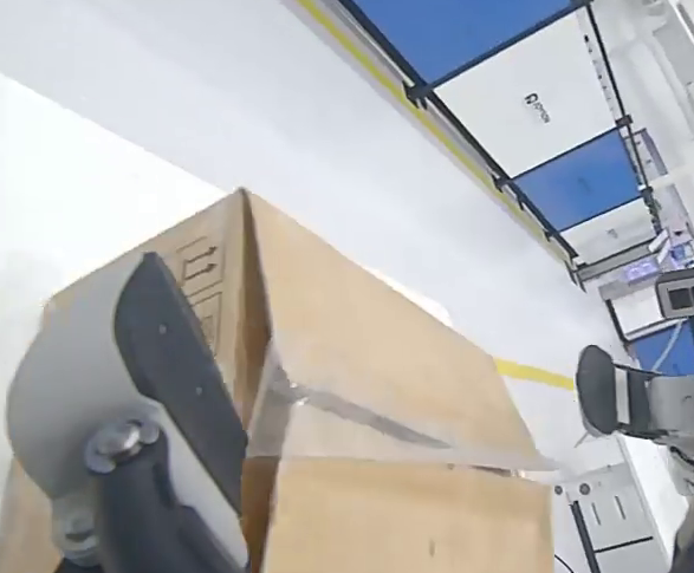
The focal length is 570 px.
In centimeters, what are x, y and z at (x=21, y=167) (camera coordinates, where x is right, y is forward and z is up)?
(-21.2, 40.3, 7.9)

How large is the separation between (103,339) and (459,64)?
3407 mm

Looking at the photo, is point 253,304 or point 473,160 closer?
point 253,304

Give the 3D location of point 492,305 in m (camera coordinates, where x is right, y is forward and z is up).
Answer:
(0.875, 3.325, -0.115)

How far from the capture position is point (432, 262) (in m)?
2.76

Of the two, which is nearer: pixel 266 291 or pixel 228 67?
pixel 266 291

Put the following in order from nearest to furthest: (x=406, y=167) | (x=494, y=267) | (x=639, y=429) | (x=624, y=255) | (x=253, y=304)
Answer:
(x=253, y=304) → (x=639, y=429) → (x=406, y=167) → (x=494, y=267) → (x=624, y=255)

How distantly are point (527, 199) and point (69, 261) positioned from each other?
4.79 m

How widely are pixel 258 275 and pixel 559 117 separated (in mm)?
4003

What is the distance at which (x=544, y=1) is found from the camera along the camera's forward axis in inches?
111.15

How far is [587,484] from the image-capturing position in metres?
3.05

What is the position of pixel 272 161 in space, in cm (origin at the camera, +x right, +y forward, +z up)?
(-23.7, 189.5, 41.0)

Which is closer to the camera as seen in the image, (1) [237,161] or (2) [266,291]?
(2) [266,291]

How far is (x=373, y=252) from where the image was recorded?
2.26 metres

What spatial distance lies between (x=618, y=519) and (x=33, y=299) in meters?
3.24

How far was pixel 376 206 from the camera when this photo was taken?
2.45 metres

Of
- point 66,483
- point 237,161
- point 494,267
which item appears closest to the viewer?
point 66,483

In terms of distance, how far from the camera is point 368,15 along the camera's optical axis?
2.79 metres

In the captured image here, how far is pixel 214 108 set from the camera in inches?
68.38

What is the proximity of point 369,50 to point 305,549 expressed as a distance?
121.84 inches

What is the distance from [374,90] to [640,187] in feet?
10.92

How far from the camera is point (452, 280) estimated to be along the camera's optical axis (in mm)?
2888

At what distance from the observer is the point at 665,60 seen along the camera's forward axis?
23.976 feet
